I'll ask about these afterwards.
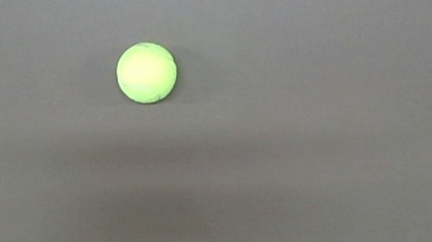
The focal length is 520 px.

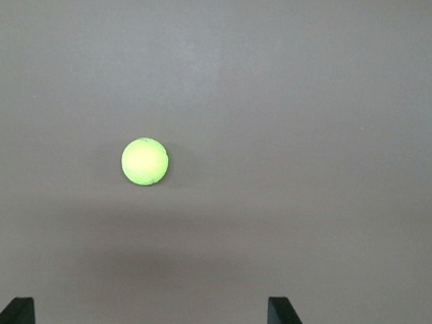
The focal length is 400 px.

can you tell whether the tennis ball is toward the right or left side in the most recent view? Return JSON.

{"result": "left"}

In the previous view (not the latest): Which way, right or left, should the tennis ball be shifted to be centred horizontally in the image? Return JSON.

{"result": "right"}

